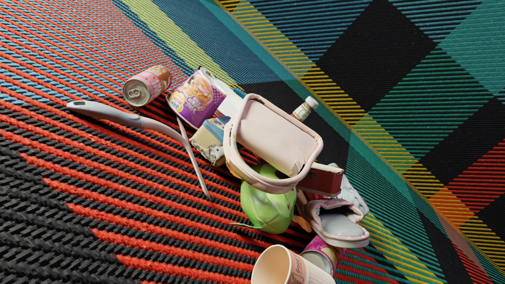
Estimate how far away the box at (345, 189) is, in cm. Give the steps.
Opposite edges: (328, 165), (366, 215)
True size ≈ 16.9 cm
Size in the image = sqrt((366 - 328)^2 + (215 - 165)^2) = 63 px
Focal length ≈ 360 px
Distance from the camera = focal length * true size / size in the image = 360 * 16.9 / 63 = 96.6 cm
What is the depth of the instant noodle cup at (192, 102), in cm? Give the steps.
Opposite edges: (178, 116), (216, 82)
True size ≈ 11.1 cm
Size in the image = sqrt((216 - 178)^2 + (116 - 82)^2) = 51 px
Distance from the camera = focal length * true size / size in the image = 360 * 11.1 / 51 = 78.4 cm
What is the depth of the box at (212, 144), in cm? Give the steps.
Opposite edges: (216, 117), (216, 167)
True size ≈ 10.8 cm
Size in the image = 167 - 117 = 50 px
Distance from the camera = focal length * true size / size in the image = 360 * 10.8 / 50 = 77.8 cm
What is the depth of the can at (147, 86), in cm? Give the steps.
Opposite edges: (124, 98), (170, 72)
True size ≈ 10.9 cm
Size in the image = sqrt((170 - 124)^2 + (98 - 72)^2) = 53 px
Distance from the camera = focal length * true size / size in the image = 360 * 10.9 / 53 = 74.0 cm
